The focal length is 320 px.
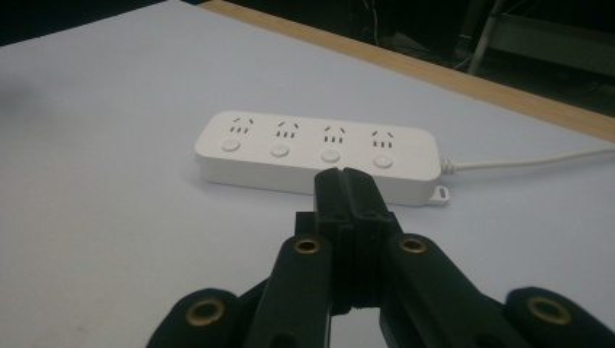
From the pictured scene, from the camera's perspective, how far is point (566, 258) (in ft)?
0.735

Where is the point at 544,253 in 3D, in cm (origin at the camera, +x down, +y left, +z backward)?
(5.7, -17.3, -22.7)

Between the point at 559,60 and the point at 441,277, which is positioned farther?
the point at 559,60

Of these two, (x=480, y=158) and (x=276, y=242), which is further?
(x=480, y=158)

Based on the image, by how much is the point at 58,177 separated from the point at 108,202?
0.205ft

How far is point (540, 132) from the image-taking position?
1.077 feet

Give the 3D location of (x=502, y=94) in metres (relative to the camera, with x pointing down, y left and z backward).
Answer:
(-0.103, -0.252, -0.401)

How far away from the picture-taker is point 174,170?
284 mm

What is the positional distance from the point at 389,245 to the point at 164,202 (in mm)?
230

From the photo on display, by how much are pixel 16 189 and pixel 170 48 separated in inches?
11.18

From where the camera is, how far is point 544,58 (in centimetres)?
133.5

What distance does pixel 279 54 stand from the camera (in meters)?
0.450

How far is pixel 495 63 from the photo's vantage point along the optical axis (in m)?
1.610

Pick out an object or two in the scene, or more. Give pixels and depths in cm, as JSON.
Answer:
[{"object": "white power strip", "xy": [319, 154], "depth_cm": 25.5}]

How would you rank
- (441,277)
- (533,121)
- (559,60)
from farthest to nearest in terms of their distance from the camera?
1. (559,60)
2. (533,121)
3. (441,277)

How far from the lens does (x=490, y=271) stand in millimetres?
216

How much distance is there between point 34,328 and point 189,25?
0.484m

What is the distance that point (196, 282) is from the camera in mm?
209
